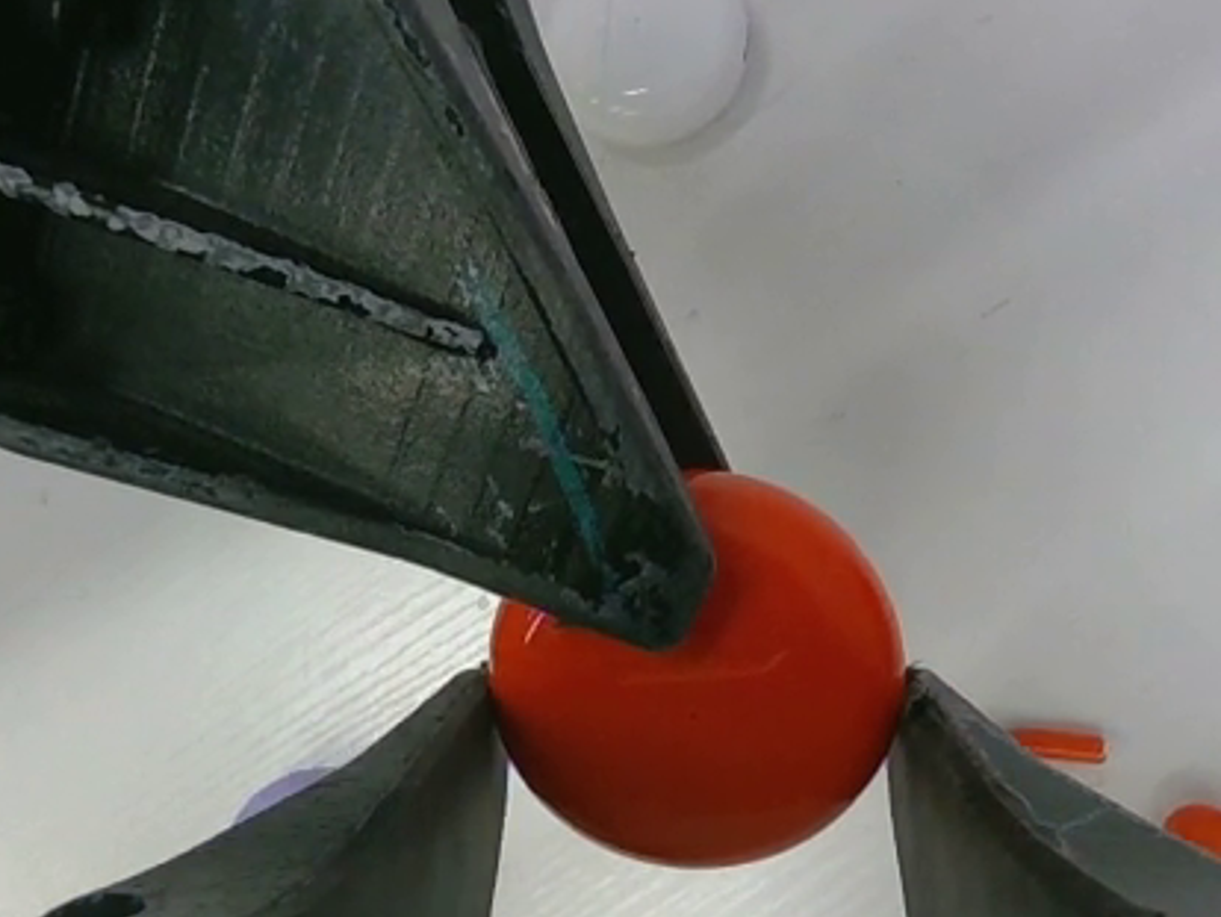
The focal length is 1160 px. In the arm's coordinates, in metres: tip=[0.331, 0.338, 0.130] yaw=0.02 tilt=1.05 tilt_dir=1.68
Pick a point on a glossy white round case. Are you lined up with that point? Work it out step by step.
Glossy white round case: at (656, 33)
Where the gripper would land if lowered vertically: (699, 691)
Error right in the picture ≈ -0.027 m
Error up in the picture ≈ 0.160 m
Picture right, in the arm's axes = (cos(yaw), sin(yaw)) = (cos(0.02), sin(0.02)) = (1.000, 0.020)
Picture up, in the arm's axes = (-sin(yaw), cos(yaw)) = (-0.020, 1.000)
Move = error right * picture right + error up * picture up = -0.027 * (1.000, 0.020) + 0.160 * (-0.020, 1.000) = (-0.030, 0.159) m
Target = tip + move = (0.331, 0.338) + (-0.030, 0.159) = (0.301, 0.497) m
Length of the move = sqrt((-0.030)^2 + 0.159^2) = 0.162 m
Lined up (within 0.02 m)? 0.162 >= 0.02, so no
